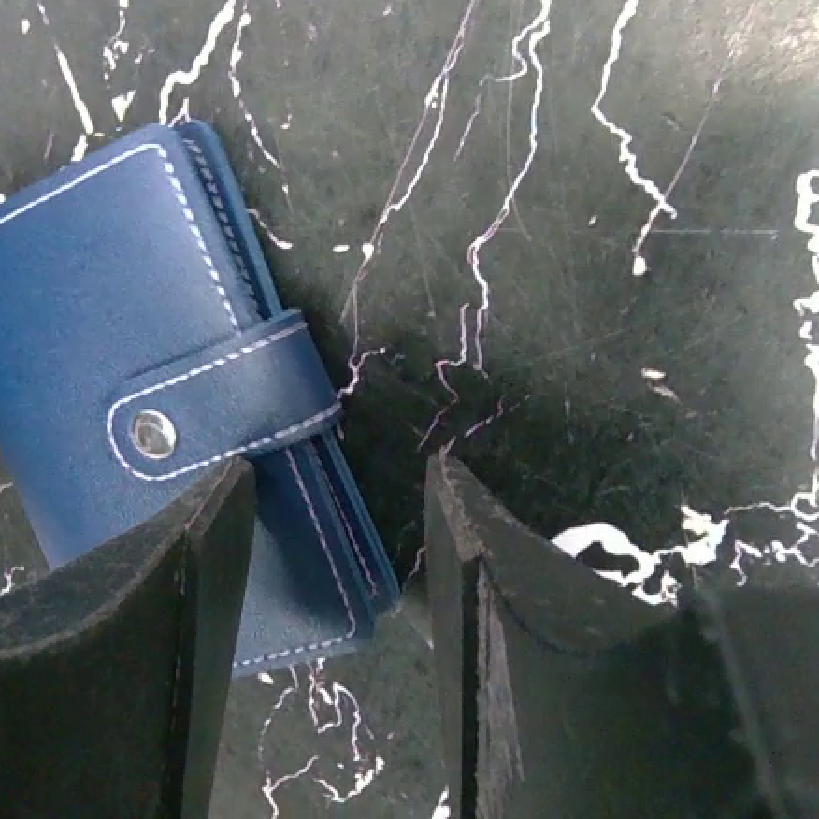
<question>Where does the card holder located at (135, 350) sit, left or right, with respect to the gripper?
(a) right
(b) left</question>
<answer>b</answer>
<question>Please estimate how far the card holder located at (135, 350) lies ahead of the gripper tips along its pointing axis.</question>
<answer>2.0 centimeters</answer>
